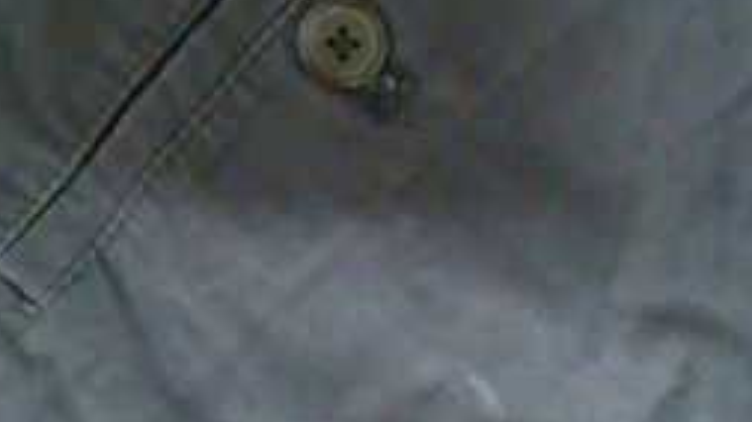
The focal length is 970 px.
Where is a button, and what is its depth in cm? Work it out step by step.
Pixel: (343, 31)
Edges: (298, 47), (387, 47)
Apparent span = 387 - 298 = 89 px
Real span: about 1.5 cm
Distance = focal length * real span / apparent span = 970 * 1.5 / 89 = 16.3 cm
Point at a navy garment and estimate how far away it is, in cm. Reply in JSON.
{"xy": [435, 381], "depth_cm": 16.6}
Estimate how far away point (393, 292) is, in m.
0.17
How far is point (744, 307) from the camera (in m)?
0.16
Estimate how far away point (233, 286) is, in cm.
16.9
